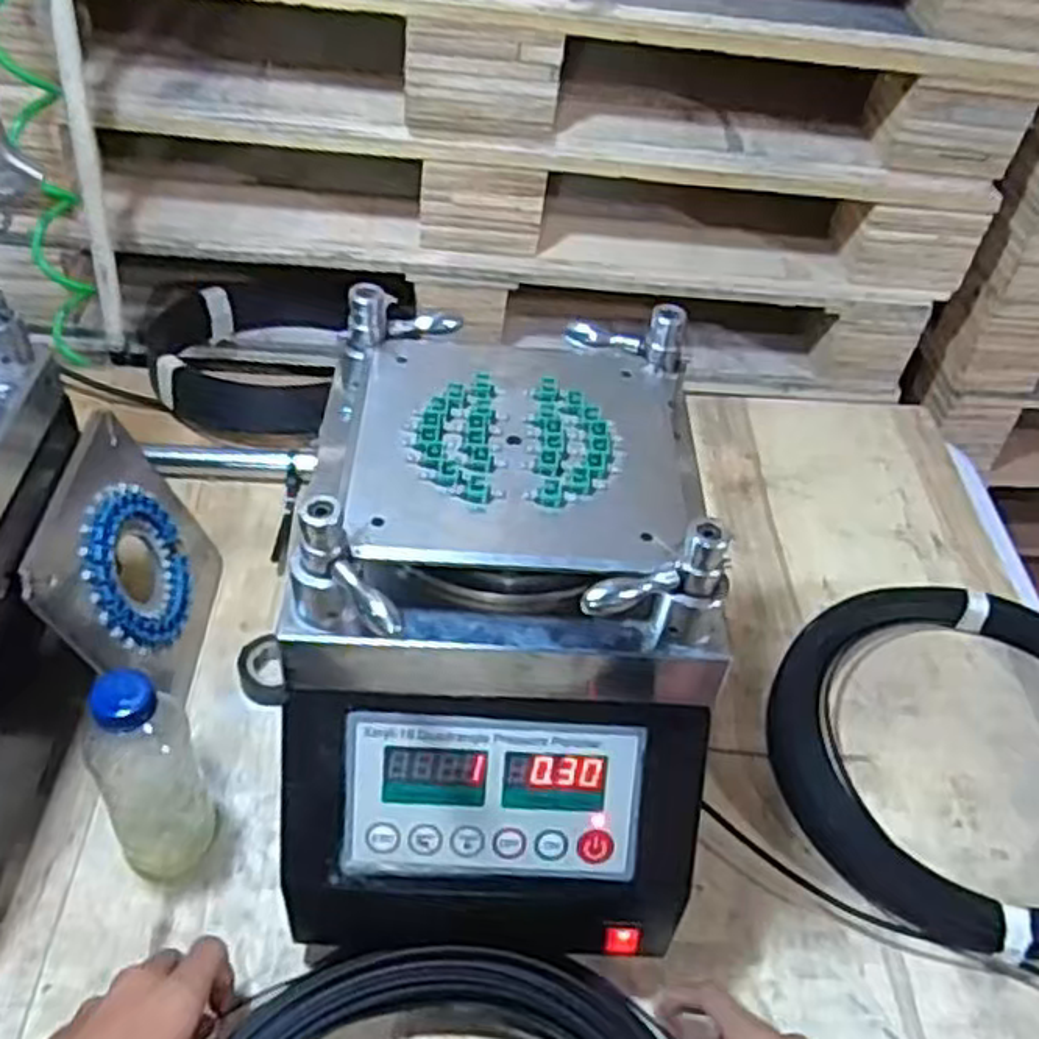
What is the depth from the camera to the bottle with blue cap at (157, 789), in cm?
57.7
